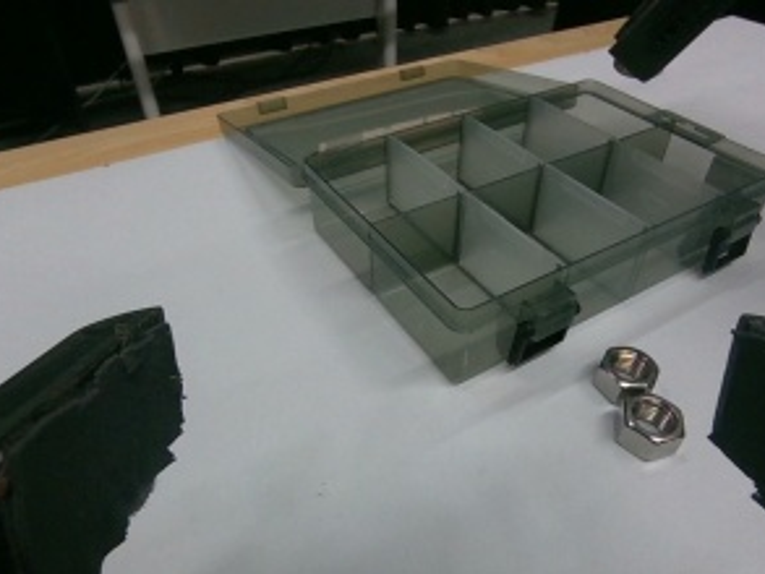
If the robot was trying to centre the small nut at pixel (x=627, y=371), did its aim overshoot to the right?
no
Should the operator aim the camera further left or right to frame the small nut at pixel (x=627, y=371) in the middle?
right
